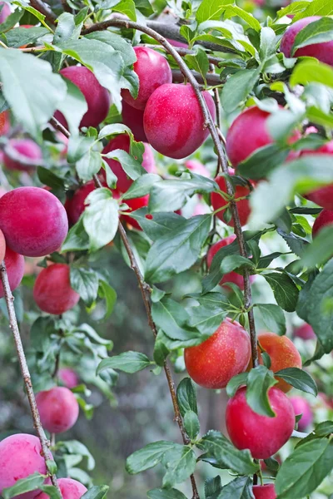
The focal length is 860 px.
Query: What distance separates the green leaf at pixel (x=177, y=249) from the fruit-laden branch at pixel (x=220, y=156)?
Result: 0.066 m
